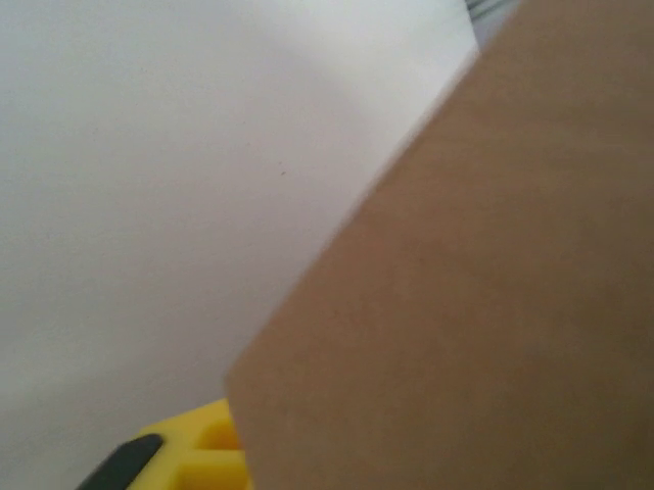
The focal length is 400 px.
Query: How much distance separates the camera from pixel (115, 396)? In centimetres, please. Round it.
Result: 12 centimetres
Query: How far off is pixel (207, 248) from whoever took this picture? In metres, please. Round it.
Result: 0.16 metres
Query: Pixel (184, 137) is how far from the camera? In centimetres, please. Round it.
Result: 16 centimetres
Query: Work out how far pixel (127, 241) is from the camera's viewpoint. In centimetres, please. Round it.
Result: 13 centimetres
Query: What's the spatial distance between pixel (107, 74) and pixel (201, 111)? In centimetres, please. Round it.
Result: 4 centimetres
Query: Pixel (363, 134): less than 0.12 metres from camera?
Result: No
